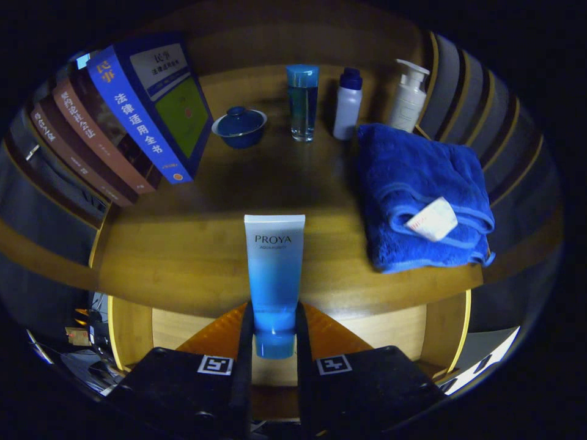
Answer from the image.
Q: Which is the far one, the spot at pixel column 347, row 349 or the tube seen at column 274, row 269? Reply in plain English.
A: The tube seen at column 274, row 269, it's more distant.
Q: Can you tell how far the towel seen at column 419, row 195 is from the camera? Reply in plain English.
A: The camera is 14.5 cm from the towel seen at column 419, row 195.
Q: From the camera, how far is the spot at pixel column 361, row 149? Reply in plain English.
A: About 19.8 cm.
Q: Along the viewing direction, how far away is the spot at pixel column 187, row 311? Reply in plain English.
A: Looks like 16.4 cm.
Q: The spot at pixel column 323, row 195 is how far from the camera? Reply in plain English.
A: 22.8 cm, roughly.
